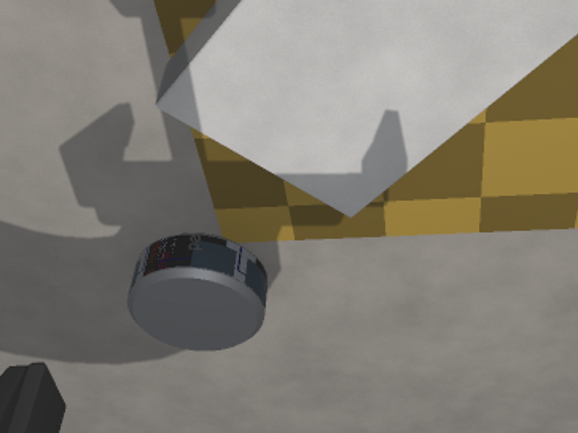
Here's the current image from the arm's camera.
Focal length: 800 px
**How far away from the viewer does the surface at (339, 358) sit? (Unit: cm) Round it. Don't use digits.**
fifty-nine centimetres

**Judge whether the can @ (198, 292) lies more than 100 centimetres away from the camera.**
no

**From where this photo was taken, how far away is the surface at (163, 322)? (Unit: cm) Round it. Don't use digits.**
fifty centimetres

**How far away from the viewer does the surface at (304, 31) sit? (Unit: cm) Round it. Don't use digits.**
thirty-four centimetres

**Compute the depth of the surface at (198, 317) in camera coordinates. (Unit: cm) Round it. Don't use digits.**
fifty centimetres

**Give me the depth of the surface at (271, 417). (Unit: cm) Round it. Don't use digits.**
sixty-six centimetres

**Estimate the camera's range to the surface at (400, 419). (Unit: cm) Round it. Don't use digits.**
sixty-five centimetres

